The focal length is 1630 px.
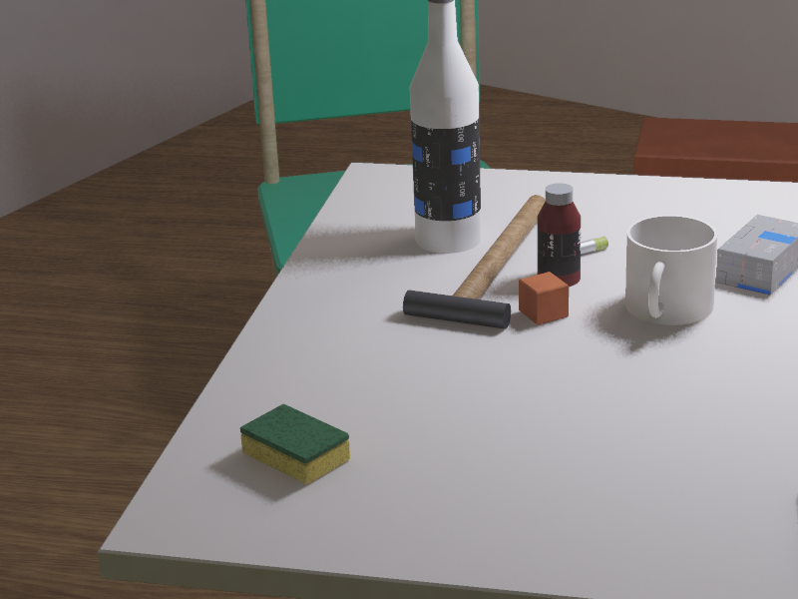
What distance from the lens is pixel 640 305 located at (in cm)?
168.4

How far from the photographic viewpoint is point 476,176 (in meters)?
1.83

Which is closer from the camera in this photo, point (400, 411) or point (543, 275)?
point (400, 411)

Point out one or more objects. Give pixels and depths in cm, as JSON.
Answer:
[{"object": "cube", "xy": [544, 298], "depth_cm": 167.7}, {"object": "sponge", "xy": [295, 443], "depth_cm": 144.6}]

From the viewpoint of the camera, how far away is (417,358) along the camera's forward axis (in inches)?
64.37

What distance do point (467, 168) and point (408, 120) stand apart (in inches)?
112.11

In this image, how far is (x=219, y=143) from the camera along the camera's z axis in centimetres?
453.8

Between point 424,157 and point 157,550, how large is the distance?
0.63 m

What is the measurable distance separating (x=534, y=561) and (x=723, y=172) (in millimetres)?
1950

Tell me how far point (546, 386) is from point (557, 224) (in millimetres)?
228

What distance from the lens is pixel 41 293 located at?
3731 millimetres

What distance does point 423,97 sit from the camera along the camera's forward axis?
178.0 cm

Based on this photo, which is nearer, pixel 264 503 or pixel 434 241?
pixel 264 503

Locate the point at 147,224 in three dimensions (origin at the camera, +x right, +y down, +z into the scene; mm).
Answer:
(-625, -187, 4057)

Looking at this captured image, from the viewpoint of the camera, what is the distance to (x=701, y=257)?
1.65m

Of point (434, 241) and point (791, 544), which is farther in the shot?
point (434, 241)

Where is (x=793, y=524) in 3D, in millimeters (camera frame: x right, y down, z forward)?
(327, 186, 1354)

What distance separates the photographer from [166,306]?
364.1 cm
